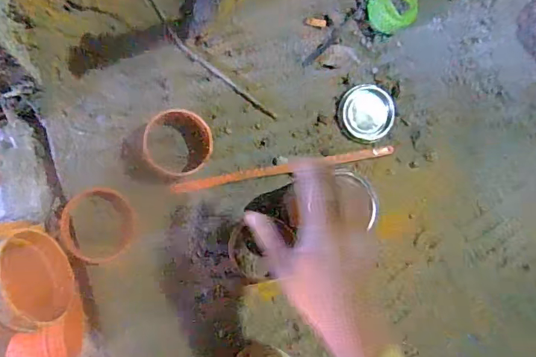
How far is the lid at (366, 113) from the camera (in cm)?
58.8
